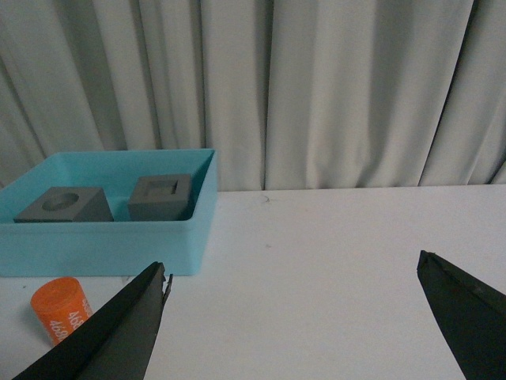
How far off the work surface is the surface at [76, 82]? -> 23.6cm.
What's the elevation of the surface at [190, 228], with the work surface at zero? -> 9.3cm.
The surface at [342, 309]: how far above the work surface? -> 0.0cm.
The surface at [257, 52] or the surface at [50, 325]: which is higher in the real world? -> The surface at [257, 52].
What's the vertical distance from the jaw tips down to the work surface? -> 26.8cm.
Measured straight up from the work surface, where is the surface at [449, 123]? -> 14.5cm.
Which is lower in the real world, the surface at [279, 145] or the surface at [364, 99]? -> The surface at [279, 145].
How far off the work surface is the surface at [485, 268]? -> 0.0cm.
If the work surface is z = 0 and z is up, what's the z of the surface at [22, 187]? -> 9.5cm.
